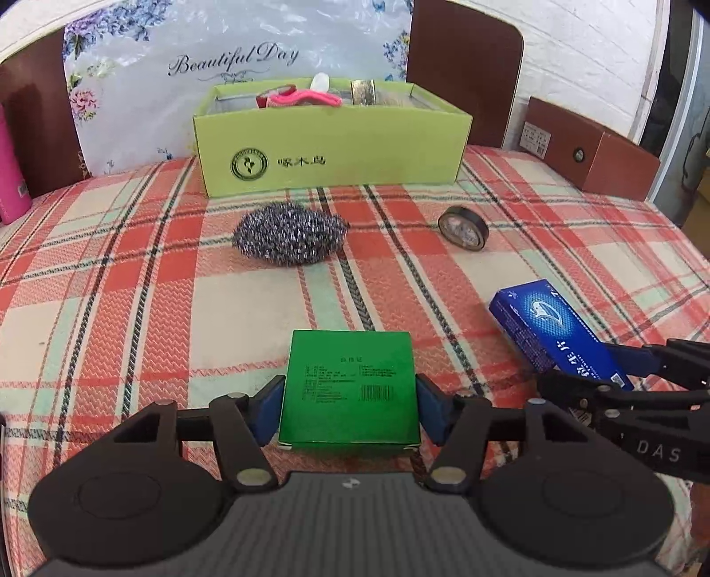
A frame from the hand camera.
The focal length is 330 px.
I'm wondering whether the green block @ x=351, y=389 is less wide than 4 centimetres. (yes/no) No
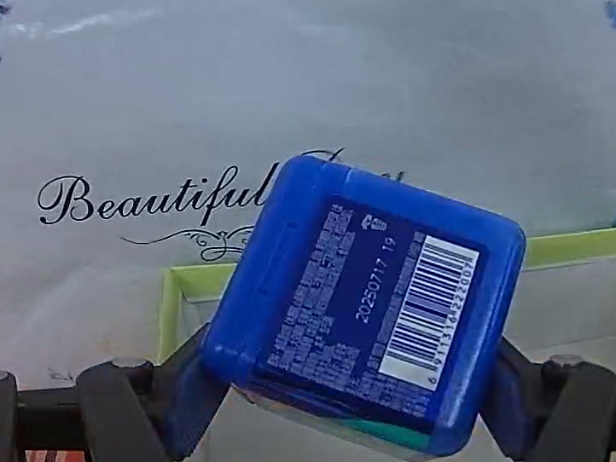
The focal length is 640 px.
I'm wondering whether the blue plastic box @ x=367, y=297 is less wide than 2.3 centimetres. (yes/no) No
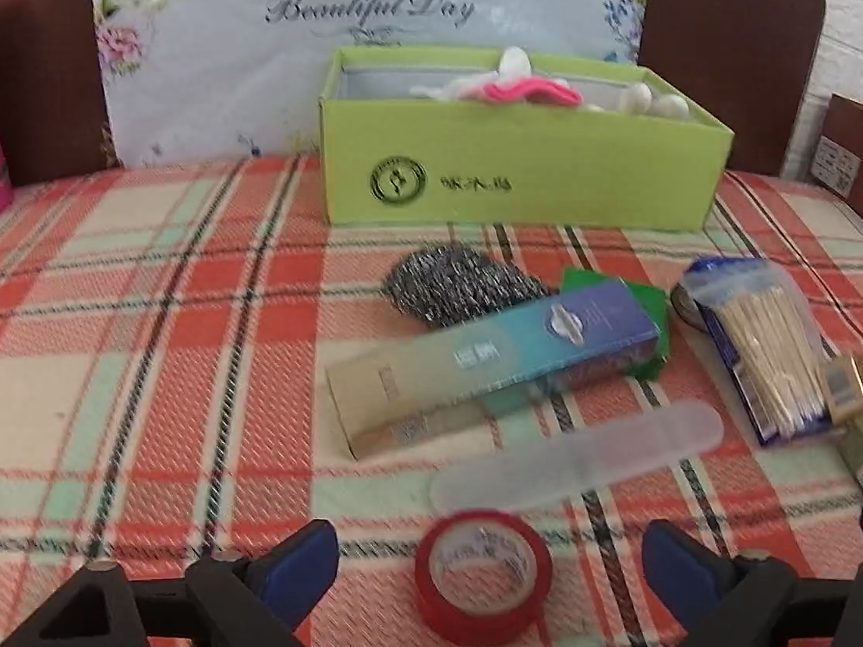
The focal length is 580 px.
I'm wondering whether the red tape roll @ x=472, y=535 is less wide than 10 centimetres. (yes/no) Yes
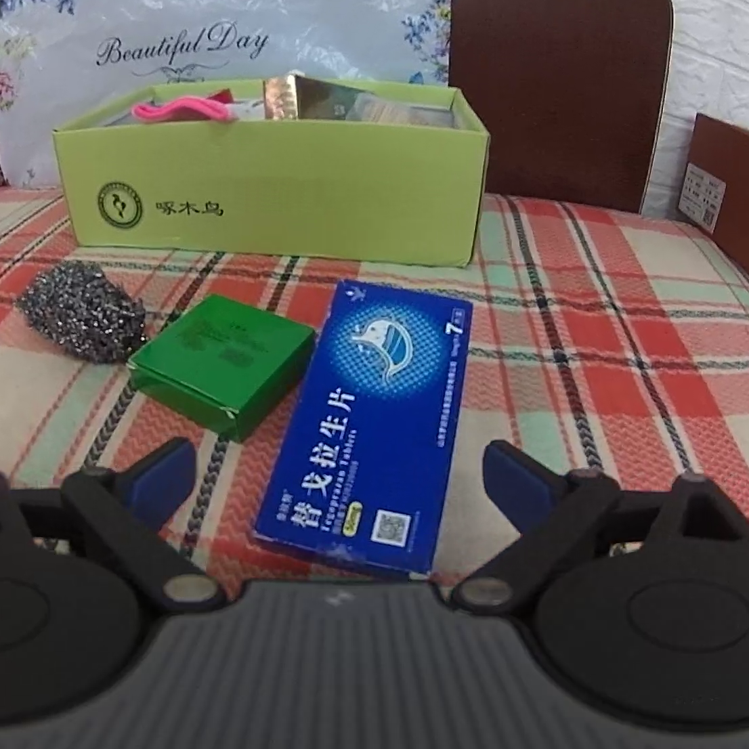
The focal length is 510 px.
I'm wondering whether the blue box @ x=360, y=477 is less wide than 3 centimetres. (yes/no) No
